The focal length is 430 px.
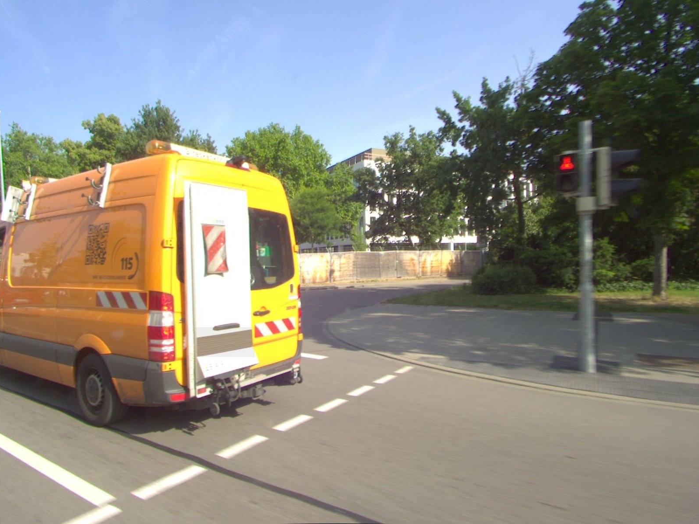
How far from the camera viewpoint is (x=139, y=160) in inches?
157

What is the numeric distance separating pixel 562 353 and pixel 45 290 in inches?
300

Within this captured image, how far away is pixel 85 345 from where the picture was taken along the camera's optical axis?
4.11 m

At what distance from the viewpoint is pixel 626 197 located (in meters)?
6.08

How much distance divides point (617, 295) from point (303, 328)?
15.9m

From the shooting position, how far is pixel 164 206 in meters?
3.64

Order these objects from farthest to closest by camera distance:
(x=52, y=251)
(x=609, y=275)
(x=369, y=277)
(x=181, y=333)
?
(x=369, y=277)
(x=609, y=275)
(x=52, y=251)
(x=181, y=333)

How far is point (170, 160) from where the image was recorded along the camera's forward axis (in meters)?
3.74

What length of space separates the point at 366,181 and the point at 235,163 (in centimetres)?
3362

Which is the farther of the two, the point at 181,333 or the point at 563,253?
the point at 563,253

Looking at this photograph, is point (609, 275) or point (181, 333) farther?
point (609, 275)

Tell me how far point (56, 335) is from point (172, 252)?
6.88 ft

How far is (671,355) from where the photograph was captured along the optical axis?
729 centimetres

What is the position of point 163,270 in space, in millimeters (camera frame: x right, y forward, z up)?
(-1566, 3554, -68)

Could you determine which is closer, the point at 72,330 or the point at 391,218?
the point at 72,330

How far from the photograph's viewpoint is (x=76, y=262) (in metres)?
4.36

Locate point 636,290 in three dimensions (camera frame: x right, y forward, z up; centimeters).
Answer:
(1168, 1790, -113)

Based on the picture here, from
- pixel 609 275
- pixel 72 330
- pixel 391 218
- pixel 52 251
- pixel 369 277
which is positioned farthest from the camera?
pixel 391 218

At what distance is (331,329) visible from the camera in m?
10.7

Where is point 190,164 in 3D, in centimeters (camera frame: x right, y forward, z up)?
(-141, 376, 83)

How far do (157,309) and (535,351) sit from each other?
643cm

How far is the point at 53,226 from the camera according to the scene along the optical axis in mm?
4770

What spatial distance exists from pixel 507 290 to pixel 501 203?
357 centimetres
